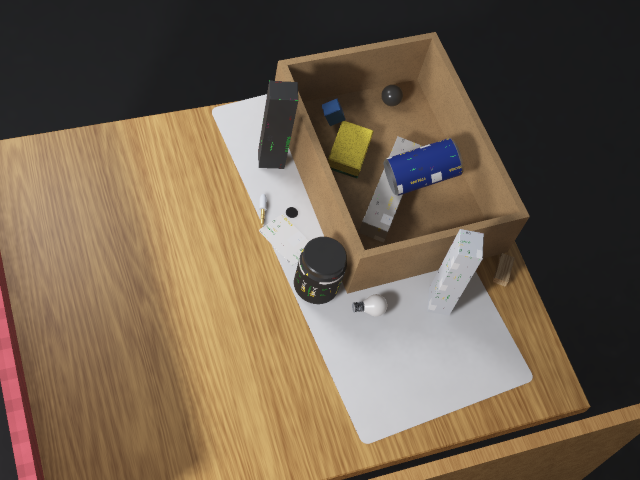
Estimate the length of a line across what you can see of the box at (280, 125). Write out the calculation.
Actual span ≈ 4.8 cm
Edges: (263, 122), (292, 127)
Span in pixels = √((292 - 263)² + (127 - 122)²) = 29 px
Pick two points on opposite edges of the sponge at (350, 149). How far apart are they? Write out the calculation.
Actual span ≈ 5.8 cm
Edges: (334, 144), (365, 154)
Span in pixels = √((365 - 334)² + (154 - 144)²) = 33 px
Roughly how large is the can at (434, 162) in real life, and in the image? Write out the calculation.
Actual span ≈ 12.8 cm
Edges: (387, 178), (460, 154)
Span in pixels = √((460 - 387)² + (178 - 154)²) = 77 px
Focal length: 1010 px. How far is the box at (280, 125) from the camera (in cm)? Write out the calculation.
Distance from the camera = focal length × actual span / span in pixels = 1010 × 4.8 / 29 = 167.2 cm
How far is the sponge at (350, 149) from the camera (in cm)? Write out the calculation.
Distance from the camera = focal length × actual span / span in pixels = 1010 × 5.8 / 33 = 177.5 cm
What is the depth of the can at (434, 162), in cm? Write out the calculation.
Distance from the camera = focal length × actual span / span in pixels = 1010 × 12.8 / 77 = 167.9 cm
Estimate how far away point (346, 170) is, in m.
1.76
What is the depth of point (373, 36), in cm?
303.5
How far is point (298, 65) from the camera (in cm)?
174.0
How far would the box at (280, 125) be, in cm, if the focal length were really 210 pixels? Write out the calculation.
Distance from the camera = focal length × actual span / span in pixels = 210 × 4.8 / 29 = 34.8 cm
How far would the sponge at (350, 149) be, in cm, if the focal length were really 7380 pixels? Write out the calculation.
Distance from the camera = focal length × actual span / span in pixels = 7380 × 5.8 / 33 = 1297.1 cm
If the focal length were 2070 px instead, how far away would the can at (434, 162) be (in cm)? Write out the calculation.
Distance from the camera = focal length × actual span / span in pixels = 2070 × 12.8 / 77 = 344.1 cm
